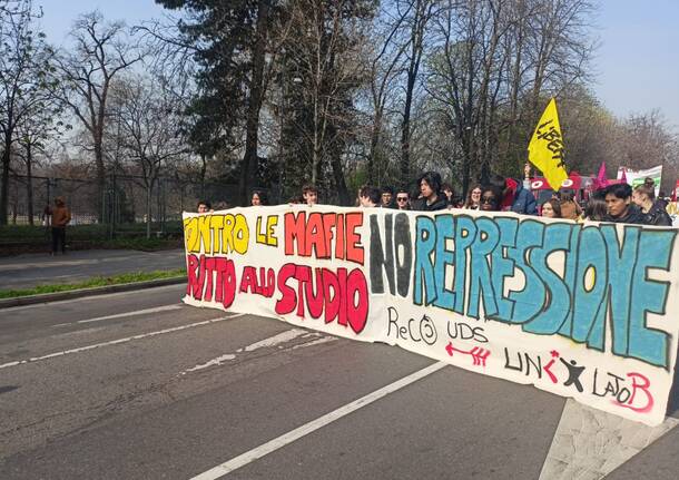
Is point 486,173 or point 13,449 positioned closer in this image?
point 13,449

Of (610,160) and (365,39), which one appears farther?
(610,160)

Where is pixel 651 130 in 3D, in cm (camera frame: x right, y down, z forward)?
(3088, -1079, 5547)

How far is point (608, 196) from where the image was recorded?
5.76m

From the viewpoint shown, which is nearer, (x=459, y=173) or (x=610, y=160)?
(x=459, y=173)

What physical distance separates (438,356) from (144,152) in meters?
28.0

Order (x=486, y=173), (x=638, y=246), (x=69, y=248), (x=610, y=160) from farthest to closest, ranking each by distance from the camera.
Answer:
(x=610, y=160) > (x=486, y=173) > (x=69, y=248) > (x=638, y=246)

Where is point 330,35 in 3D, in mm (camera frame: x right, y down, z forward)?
(-320, -6927, 18969)

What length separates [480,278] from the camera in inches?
216

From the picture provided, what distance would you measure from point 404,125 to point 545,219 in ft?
72.9

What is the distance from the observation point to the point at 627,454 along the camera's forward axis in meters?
3.73

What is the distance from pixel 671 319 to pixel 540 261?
3.82 ft

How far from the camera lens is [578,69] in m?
30.3

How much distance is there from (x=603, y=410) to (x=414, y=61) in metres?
24.4

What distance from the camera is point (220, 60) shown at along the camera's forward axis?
2422 cm

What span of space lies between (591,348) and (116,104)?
1310 inches

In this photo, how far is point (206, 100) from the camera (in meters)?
24.7

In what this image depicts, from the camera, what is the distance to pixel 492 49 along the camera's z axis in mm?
27672

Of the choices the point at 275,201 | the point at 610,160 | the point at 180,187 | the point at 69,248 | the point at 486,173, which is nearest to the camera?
the point at 69,248

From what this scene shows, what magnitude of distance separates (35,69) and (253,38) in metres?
9.23

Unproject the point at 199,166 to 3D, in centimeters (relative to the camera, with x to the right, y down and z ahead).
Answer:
(-890, -468, 3572)

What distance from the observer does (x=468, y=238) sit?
5613mm

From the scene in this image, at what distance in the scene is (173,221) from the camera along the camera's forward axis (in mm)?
20984
